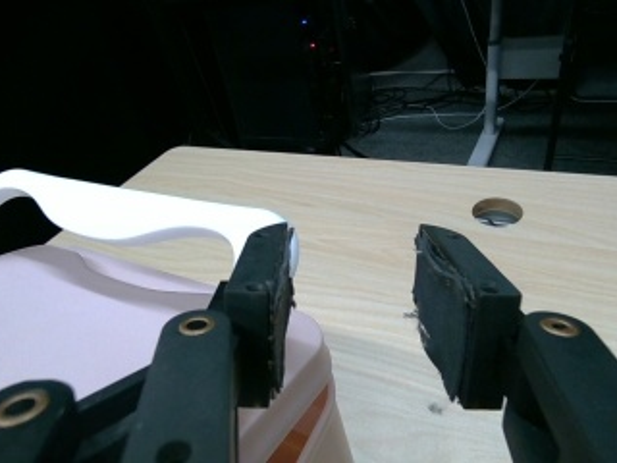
Find out if the spot at 297,95 is farther than 9.1 ft from the camera no
Okay, how far behind the spot at 340,20 does the spot at 459,54 sit (feet)? 1.4 ft
I'm trying to tell which is farther from the camera, the spot at 529,388 or the spot at 330,207. the spot at 330,207
I'd like to know the distance between the spot at 297,95 and the spot at 330,207. Measure in feet. 4.1 ft
